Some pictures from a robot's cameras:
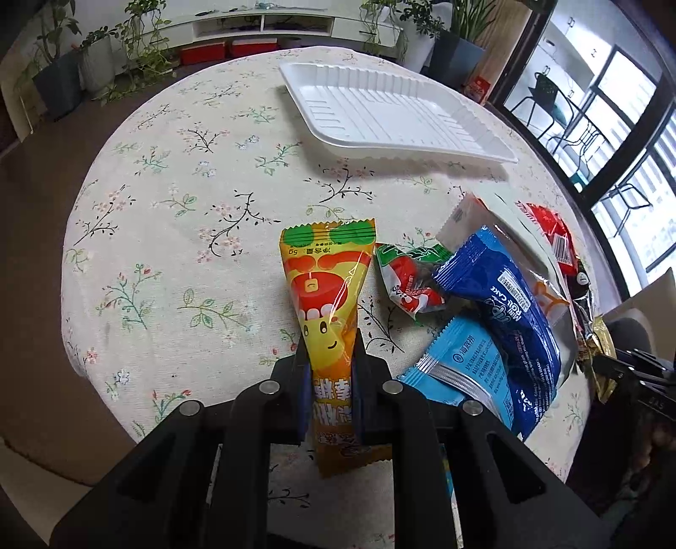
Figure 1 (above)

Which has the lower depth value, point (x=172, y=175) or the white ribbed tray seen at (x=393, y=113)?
Point (x=172, y=175)

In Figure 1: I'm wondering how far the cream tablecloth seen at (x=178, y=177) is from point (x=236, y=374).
About 175mm

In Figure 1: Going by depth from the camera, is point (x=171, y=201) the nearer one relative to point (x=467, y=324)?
No

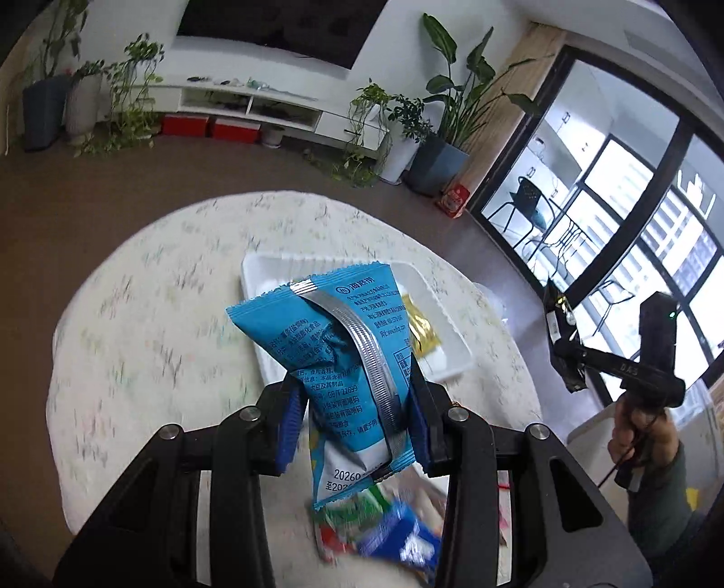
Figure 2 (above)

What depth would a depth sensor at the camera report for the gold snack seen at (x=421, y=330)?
About 418mm

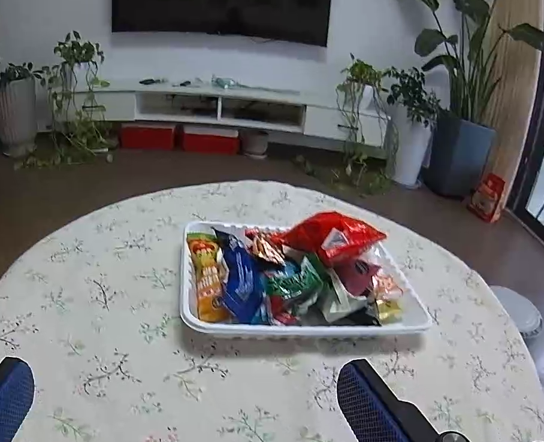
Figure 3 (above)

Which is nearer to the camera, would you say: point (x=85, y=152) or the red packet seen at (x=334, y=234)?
The red packet seen at (x=334, y=234)

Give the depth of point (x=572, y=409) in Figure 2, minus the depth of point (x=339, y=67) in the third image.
-1069mm

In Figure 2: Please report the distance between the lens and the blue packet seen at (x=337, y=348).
About 98mm

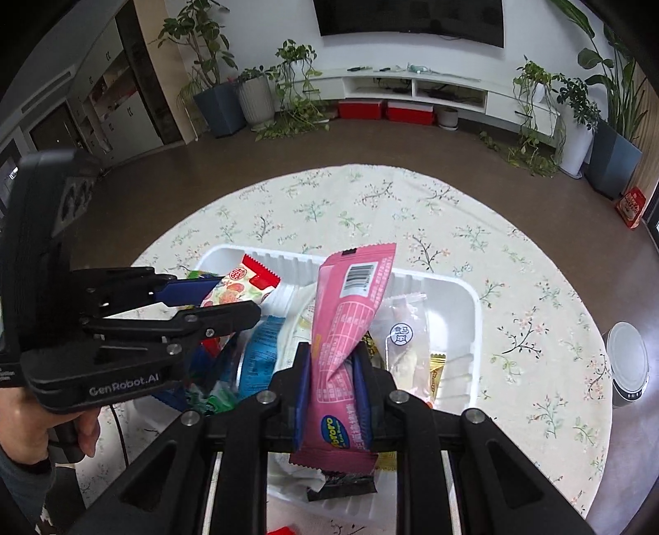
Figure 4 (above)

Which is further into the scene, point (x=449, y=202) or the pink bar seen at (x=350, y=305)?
Point (x=449, y=202)

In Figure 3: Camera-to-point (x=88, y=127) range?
About 2171mm

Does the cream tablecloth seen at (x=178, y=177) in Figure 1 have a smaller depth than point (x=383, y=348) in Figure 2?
No

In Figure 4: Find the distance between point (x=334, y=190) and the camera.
About 325mm

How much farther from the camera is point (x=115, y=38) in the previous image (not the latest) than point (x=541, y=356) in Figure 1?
1961mm

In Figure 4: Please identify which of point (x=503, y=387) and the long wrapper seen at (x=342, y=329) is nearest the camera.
The long wrapper seen at (x=342, y=329)

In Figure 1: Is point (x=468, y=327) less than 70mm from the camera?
No

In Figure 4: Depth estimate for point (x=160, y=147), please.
About 2276mm

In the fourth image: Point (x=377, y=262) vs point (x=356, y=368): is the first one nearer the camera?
No

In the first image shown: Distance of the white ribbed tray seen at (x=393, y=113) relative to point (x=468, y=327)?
About 303mm

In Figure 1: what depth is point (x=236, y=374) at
About 134mm

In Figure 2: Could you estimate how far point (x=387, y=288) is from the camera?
About 112mm

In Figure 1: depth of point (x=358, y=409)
About 69mm

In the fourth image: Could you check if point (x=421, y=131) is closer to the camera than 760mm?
No

